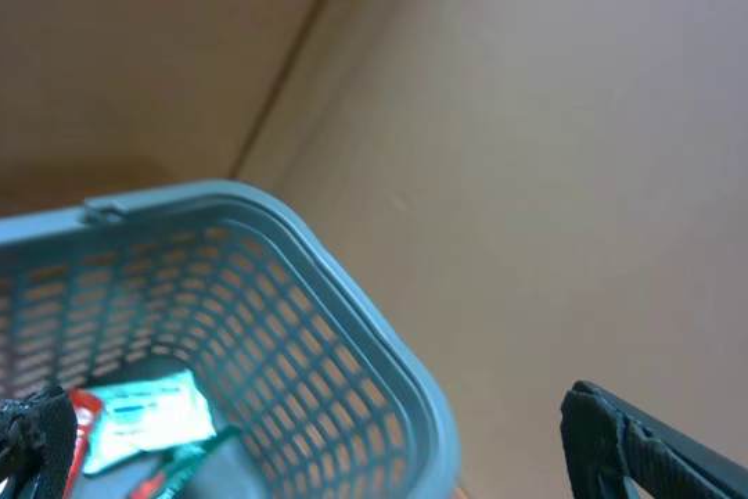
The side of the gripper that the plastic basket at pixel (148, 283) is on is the left.
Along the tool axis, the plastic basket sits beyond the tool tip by 0.276 m.
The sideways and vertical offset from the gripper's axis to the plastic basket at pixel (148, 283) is 0.161 m to the left and 0.131 m down.
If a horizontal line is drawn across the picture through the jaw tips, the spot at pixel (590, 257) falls above it.
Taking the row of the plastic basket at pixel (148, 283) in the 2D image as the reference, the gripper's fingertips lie below it.
